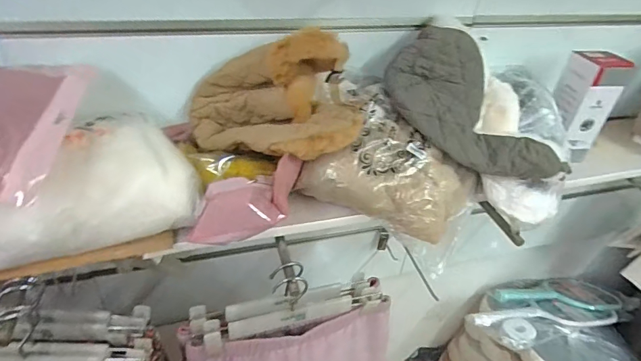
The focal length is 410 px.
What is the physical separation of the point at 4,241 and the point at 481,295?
1442mm

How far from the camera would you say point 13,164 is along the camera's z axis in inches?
17.75

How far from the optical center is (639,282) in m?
1.140

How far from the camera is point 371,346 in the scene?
0.786m

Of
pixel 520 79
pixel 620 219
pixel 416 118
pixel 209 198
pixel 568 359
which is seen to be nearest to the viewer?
pixel 209 198

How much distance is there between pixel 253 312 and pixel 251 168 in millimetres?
227

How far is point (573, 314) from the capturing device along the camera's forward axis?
4.452ft

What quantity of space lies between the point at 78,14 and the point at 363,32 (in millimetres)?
483

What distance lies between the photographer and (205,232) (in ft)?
1.871

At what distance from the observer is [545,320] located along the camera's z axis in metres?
1.328

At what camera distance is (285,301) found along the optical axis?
65.7cm

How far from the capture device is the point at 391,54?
2.368 feet

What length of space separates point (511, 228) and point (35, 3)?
2.732ft

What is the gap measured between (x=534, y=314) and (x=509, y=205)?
855 millimetres

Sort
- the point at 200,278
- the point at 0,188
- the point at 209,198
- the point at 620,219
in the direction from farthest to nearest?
1. the point at 620,219
2. the point at 200,278
3. the point at 209,198
4. the point at 0,188

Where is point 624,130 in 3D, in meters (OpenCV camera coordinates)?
(0.709, -0.116, 0.951)

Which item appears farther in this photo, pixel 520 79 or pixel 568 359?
pixel 568 359

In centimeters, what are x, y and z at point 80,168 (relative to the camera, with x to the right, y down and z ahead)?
(-30.2, -1.5, 51.4)

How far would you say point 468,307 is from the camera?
4.937ft

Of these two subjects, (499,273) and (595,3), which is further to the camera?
(499,273)

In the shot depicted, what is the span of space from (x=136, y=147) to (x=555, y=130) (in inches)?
27.23

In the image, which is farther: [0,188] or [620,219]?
[620,219]

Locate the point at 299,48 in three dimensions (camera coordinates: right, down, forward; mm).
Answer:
(-30, -183, 565)
